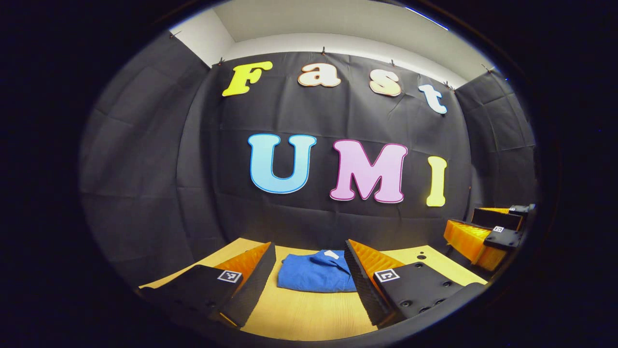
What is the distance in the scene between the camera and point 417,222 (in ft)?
2.114

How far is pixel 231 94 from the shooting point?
668mm

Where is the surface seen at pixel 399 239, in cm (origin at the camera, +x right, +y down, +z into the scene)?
(46.8, 35.8, 65.2)

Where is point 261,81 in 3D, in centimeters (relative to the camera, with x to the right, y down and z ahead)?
(-26.5, -60.3, 66.3)

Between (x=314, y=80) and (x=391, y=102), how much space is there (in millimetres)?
438

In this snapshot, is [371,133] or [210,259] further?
[371,133]

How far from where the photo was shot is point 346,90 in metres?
0.655

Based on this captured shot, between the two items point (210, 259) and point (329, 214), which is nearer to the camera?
point (210, 259)

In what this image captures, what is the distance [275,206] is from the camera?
688 millimetres

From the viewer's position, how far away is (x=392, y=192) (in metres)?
0.654

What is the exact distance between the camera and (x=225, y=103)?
2.196 ft

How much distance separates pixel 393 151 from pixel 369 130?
0.161 meters

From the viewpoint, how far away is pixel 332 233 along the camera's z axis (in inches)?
27.29

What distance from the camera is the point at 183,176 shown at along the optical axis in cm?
63.4

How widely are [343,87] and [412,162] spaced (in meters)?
0.551

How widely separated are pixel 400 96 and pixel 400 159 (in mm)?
442

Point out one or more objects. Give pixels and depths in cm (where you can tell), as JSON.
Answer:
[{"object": "black cloth wall", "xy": [337, 222], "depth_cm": 69.1}, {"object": "wooden table", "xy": [309, 314]}]
